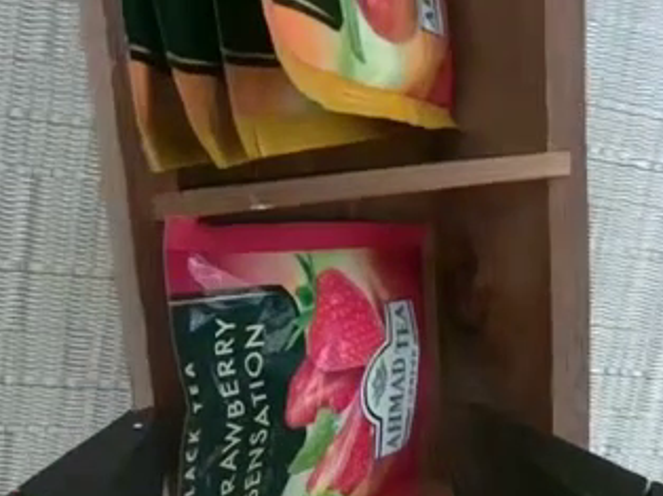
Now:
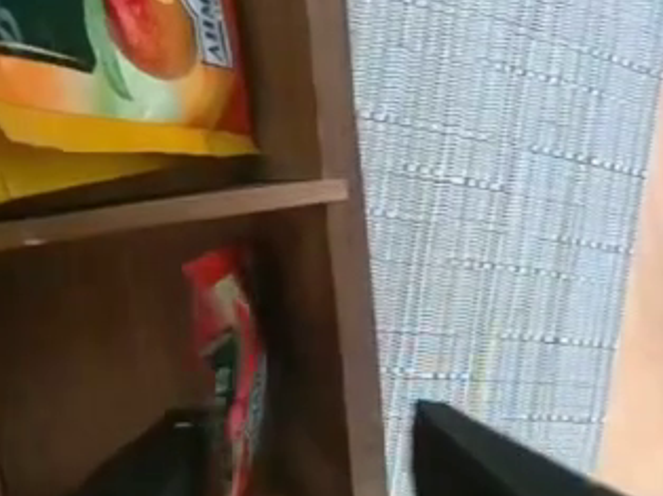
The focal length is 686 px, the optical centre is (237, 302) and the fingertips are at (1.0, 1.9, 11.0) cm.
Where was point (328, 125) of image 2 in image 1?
[556, 96]
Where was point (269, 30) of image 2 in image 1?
out of view
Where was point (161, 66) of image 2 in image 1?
[390, 29]
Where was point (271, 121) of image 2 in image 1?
[477, 94]
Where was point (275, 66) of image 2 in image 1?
[489, 34]
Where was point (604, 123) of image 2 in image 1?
out of view
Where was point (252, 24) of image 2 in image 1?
out of view
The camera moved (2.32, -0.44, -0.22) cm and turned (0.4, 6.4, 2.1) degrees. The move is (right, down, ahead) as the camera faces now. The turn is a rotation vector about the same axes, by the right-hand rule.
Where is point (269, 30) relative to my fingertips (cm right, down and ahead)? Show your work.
Same point in image 1: out of view, so can't triangulate
Depth by eye ≈ 11.5 cm
Right of the camera = (x − centre x) × depth / focal length = (269 − 237) × 11.5 / 686 = 0.5 cm
Down from the camera = (y − centre y) × depth / focal length = (30 − 302) × 11.5 / 686 = -4.6 cm
From the fingertips = (right, down, depth) − fingertips = (0.5, -4.6, 11.5) − (1.0, 1.9, 11.0) = (-0.5, -6.5, 0.5) cm
Between the fingers? no
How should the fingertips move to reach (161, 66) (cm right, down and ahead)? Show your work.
Same point in image 1: (390, 29)
Lens distortion: small
With the camera's turn undone = (390, 29) rotated by (-0.4, -6.4, -2.1) degrees = (301, 35)
Disparity in x = 301 − 161 = 140 px
Pixels from centre = 301 − 237 = 64 px
Depth = (focal length × move right − pixels from centre × move ahead) / disparity = (686 × 2.32 − 64 × (-0.22)) / 140 = (1591.52 − (-14.08)) / 140 = 1605.6 / 140 = 11.5 cm
Right of the camera = (x − centre x) × depth / focal length = (161 − 237) × 11.5 / 686 = -1.3 cm
Down from the camera = (y − centre y) × depth / focal length = (66 − 302) × 11.5 / 686 = -4.0 cm
From the fingertips = (right, down, depth) − fingertips = (-1.3, -4.0, 11.5) − (1.0, 1.9, 11.0) = (-2.3, -5.9, 0.5) cm
Between the fingers? no
